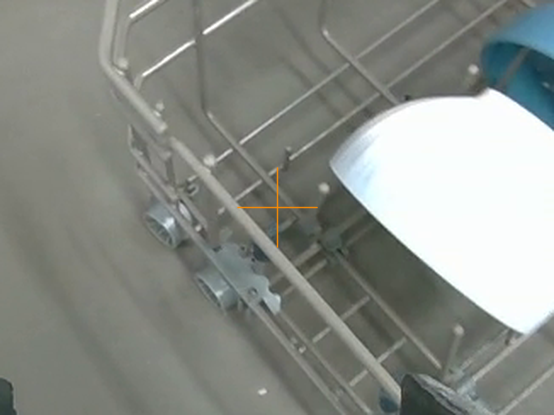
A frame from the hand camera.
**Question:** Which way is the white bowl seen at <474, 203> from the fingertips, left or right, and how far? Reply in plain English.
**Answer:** 10.8 centimeters right or so.

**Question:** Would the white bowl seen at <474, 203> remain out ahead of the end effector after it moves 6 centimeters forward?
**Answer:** Yes.

